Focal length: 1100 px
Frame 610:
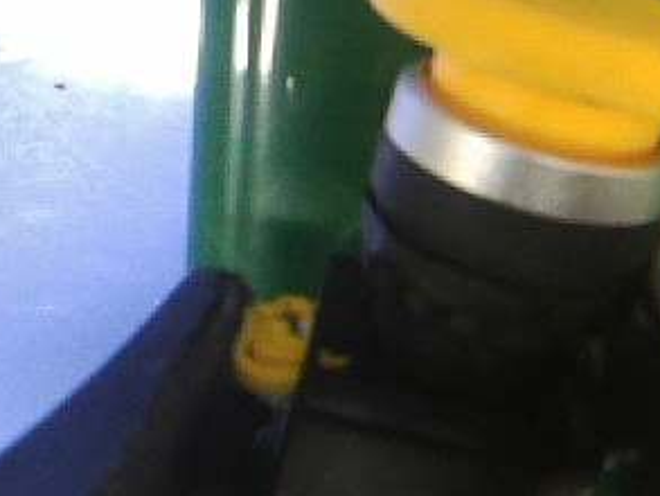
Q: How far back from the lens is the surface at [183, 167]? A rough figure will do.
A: Roughly 22cm
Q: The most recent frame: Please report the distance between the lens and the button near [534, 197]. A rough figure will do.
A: Roughly 10cm
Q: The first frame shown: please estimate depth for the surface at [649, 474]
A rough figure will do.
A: Roughly 11cm
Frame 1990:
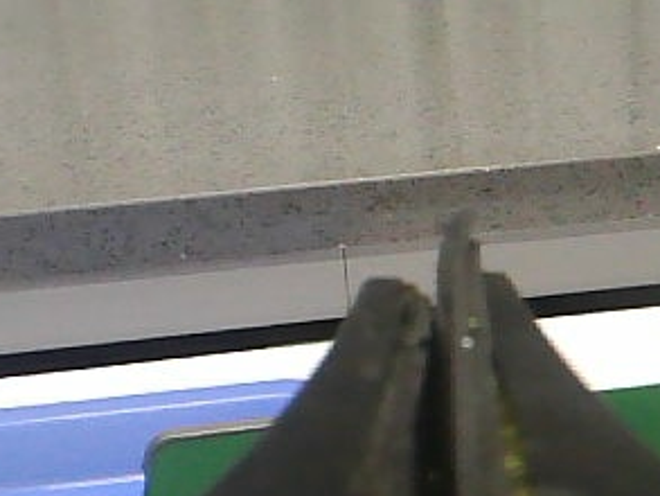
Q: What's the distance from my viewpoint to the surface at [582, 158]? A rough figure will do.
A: Roughly 58cm
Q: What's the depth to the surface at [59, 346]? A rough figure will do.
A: Roughly 64cm
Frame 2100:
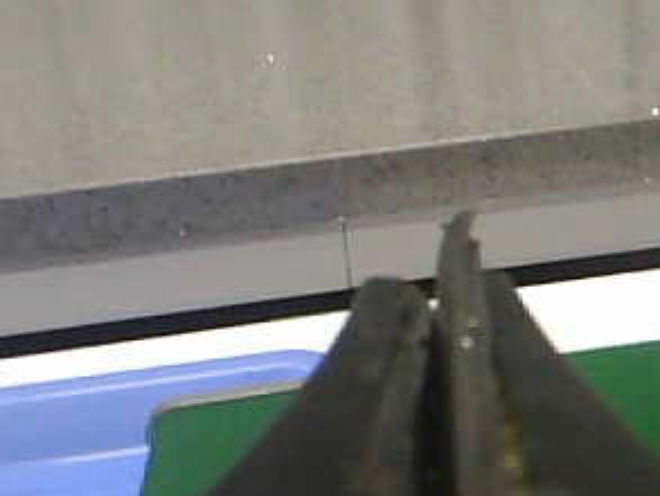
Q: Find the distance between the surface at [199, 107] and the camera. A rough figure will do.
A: Roughly 69cm
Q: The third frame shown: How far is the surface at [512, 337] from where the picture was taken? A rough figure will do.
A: Roughly 10cm
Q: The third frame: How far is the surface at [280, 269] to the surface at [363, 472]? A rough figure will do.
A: Roughly 54cm
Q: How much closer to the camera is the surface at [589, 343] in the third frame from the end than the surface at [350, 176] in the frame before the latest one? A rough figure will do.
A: 48cm
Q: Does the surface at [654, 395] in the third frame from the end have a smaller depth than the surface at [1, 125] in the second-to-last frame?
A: Yes
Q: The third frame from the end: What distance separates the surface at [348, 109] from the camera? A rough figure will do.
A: Roughly 15cm
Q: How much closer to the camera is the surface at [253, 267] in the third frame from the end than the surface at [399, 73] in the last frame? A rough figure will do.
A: 54cm
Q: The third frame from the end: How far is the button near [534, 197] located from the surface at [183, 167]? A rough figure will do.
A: Roughly 13cm
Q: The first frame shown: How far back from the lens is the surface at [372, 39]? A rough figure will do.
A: Roughly 15cm
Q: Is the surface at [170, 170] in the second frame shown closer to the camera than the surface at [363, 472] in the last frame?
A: No
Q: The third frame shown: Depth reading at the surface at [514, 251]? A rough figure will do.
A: Roughly 62cm
